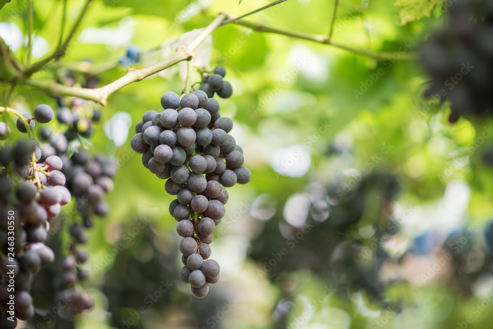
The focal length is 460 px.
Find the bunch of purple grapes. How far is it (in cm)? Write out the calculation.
Pixel: (192, 173)
Opposite edges: (184, 94), (206, 293)
Size in pixels = √((206 − 184)² + (293 − 94)²) = 200 px
Actual size ≈ 18.1 cm
Distance from the camera = focal length × actual size ÷ size in pixels = 460 × 18.1 ÷ 200 = 41.6 cm
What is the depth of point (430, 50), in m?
0.364
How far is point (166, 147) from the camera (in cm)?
39.7
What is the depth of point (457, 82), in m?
0.356
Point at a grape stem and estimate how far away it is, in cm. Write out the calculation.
Pixel: (131, 73)
Opposite edges: (27, 85), (224, 18)
Size in pixels = √((224 − 27)² + (85 − 18)²) = 208 px
Actual size ≈ 17.4 cm
Distance from the camera = focal length × actual size ÷ size in pixels = 460 × 17.4 ÷ 208 = 38.5 cm
